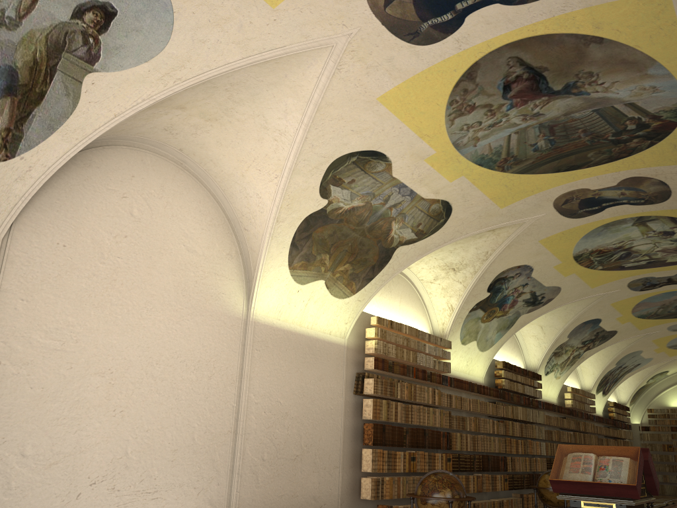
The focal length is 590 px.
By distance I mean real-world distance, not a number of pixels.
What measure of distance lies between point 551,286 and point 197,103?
13343mm

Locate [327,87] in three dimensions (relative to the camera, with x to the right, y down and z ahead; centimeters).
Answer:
(-17, -276, 909)

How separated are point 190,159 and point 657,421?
3442cm

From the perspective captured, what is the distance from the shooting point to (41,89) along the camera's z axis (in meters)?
7.40

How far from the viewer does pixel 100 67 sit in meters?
7.57

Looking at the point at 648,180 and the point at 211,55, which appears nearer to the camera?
the point at 211,55

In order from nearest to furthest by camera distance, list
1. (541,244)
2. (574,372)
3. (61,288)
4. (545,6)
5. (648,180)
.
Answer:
(545,6), (61,288), (648,180), (541,244), (574,372)

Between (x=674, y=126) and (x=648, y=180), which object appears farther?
(x=648, y=180)

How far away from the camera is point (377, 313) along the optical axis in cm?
1513

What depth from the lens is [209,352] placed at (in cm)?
1047

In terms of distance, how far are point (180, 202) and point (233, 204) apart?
3.54 ft

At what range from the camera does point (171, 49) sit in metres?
7.77

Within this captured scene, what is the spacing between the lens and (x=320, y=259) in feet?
40.1

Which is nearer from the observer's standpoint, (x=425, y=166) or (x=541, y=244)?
(x=425, y=166)

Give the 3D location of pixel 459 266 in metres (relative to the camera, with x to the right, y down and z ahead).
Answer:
(3.33, 0.01, 16.08)

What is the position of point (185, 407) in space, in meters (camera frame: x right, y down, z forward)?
(-2.58, 2.39, 9.88)

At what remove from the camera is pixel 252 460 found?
1082cm

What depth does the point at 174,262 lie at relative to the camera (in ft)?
33.3

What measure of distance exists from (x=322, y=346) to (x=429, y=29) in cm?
714

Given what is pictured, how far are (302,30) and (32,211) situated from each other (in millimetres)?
4556

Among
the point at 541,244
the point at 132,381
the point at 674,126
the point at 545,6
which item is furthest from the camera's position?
the point at 541,244

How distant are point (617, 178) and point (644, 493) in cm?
642

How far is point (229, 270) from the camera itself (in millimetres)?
11151
